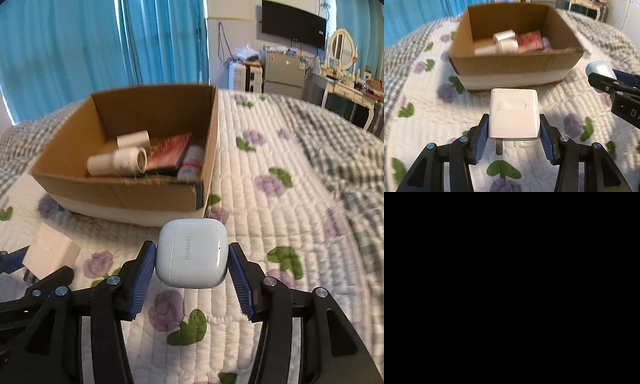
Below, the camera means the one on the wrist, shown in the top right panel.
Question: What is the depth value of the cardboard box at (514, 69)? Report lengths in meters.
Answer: 0.178 meters

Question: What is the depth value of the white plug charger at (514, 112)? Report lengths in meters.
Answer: 0.096 meters

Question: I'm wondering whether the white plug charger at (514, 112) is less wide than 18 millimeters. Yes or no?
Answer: no

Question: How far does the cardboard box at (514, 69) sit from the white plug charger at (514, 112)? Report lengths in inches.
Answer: 3.8 inches

